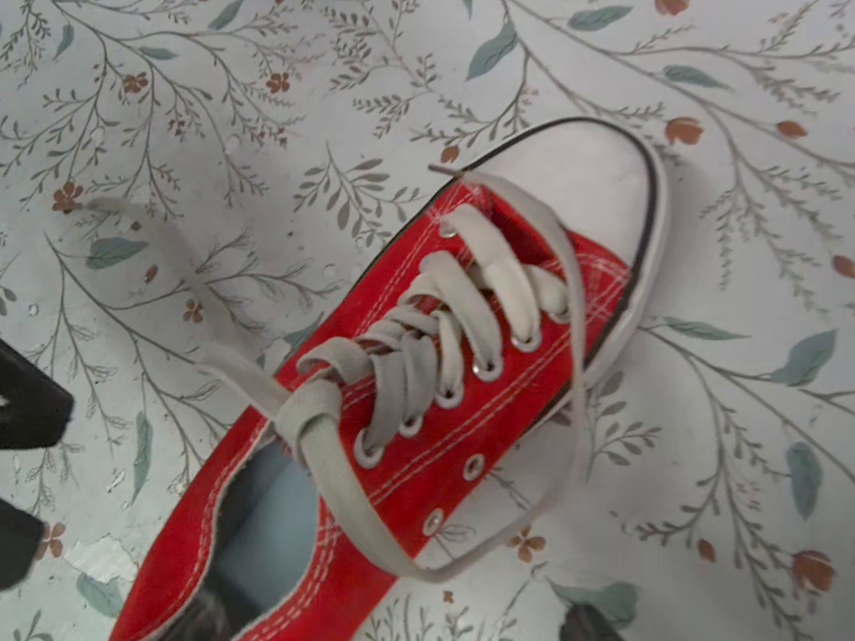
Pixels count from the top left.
Pushing the red shoe over toward the insole: right or left, camera view?
[A] right
[B] left
B
When the insole is spotted after the red shoe during a straight side-to-side glance across the photo, toward which side, right or left, is the glance moving?
[A] right
[B] left
B
Taking the top-left corner as the origin, which would have the minimum y pixel coordinate, the insole or the red shoe?
[A] the red shoe
[B] the insole
A
